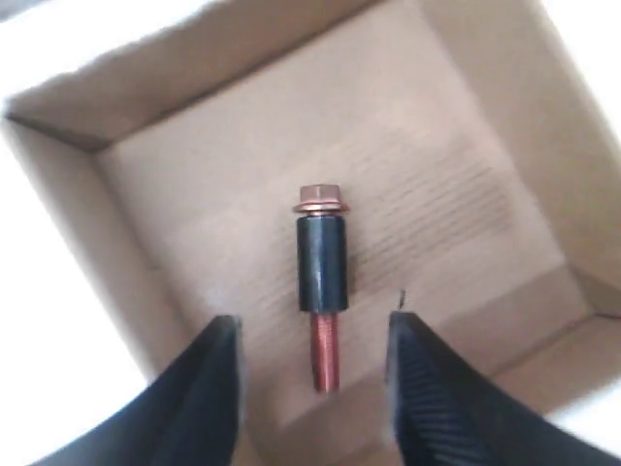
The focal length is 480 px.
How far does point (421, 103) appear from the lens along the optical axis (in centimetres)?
17.4

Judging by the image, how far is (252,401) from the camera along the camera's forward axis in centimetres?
15.8

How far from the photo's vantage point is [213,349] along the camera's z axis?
0.309 ft

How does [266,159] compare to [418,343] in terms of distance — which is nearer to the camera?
[418,343]

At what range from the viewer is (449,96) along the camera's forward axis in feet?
0.577

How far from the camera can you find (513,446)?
2.51 inches

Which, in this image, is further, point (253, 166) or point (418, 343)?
point (253, 166)

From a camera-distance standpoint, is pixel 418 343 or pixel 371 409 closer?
pixel 418 343

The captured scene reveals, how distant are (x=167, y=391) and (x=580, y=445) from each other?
0.062 m

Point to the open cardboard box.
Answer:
(147, 87)

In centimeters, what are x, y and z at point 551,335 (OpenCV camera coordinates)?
(8.4, 4.3, 16.9)

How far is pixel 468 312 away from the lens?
168 millimetres

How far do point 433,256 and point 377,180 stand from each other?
0.109 feet

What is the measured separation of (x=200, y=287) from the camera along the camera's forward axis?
0.161 m

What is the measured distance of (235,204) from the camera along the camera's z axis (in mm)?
165

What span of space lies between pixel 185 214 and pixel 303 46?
0.072m

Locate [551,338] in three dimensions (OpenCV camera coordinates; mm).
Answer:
(84, 44, 169)

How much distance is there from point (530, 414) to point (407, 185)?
0.105m
